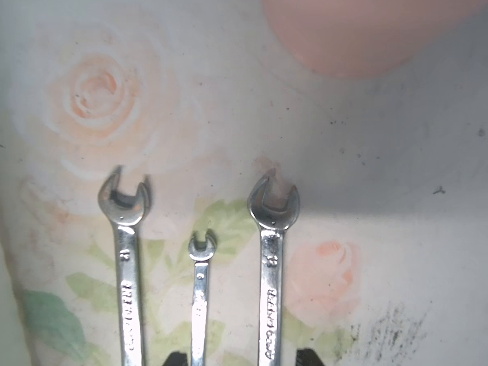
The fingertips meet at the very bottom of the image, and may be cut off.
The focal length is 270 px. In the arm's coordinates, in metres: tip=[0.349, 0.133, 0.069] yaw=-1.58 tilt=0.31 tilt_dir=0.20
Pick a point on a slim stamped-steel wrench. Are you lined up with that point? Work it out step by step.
Slim stamped-steel wrench: at (199, 254)
Spot straight below the gripper: (241, 279)
Gap right in the picture: about -0.023 m
Gap up in the picture: about 0.015 m
Picture right, in the arm's axes = (cos(yaw), sin(yaw)) = (cos(-1.58), sin(-1.58)) = (-0.009, -1.000)
Picture up, in the arm's axes = (-sin(yaw), cos(yaw)) = (1.000, -0.009)
Move = gap right * picture right + gap up * picture up = -0.023 * (-0.009, -1.000) + 0.015 * (1.000, -0.009) = (0.015, 0.023) m
Target = tip + move = (0.349, 0.133) + (0.015, 0.023) = (0.364, 0.156) m
Distance to move = sqrt(0.015^2 + 0.023^2) = 0.027 m
Lined up (within 0.02 m)? 0.027 >= 0.02, so no
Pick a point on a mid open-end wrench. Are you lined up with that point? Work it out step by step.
Mid open-end wrench: at (126, 208)
Spot straight below the gripper: (241, 279)
Gap right in the picture: about -0.062 m
Gap up in the picture: about 0.038 m
Picture right, in the arm's axes = (cos(yaw), sin(yaw)) = (cos(-1.58), sin(-1.58)) = (-0.009, -1.000)
Picture up, in the arm's axes = (-sin(yaw), cos(yaw)) = (1.000, -0.009)
Move = gap right * picture right + gap up * picture up = -0.062 * (-0.009, -1.000) + 0.038 * (1.000, -0.009) = (0.039, 0.062) m
Target = tip + move = (0.349, 0.133) + (0.039, 0.062) = (0.388, 0.195) m
Distance to move = sqrt(0.039^2 + 0.062^2) = 0.073 m
Lined up (within 0.02 m)? 0.073 >= 0.02, so no
